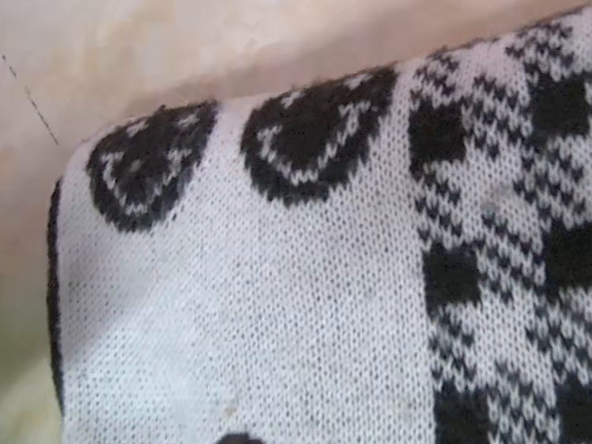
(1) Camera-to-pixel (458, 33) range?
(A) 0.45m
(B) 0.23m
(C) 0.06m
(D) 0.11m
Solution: B
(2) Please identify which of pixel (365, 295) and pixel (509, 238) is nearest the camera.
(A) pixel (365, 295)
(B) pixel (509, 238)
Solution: B
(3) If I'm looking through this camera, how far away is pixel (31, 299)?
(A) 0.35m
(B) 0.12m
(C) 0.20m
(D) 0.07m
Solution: A
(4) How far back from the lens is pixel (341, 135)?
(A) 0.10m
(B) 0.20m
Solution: B
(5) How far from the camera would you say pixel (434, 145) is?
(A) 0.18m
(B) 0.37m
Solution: A
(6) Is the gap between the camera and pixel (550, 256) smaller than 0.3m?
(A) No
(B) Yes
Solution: B
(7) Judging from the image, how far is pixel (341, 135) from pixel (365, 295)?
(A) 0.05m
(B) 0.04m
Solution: A
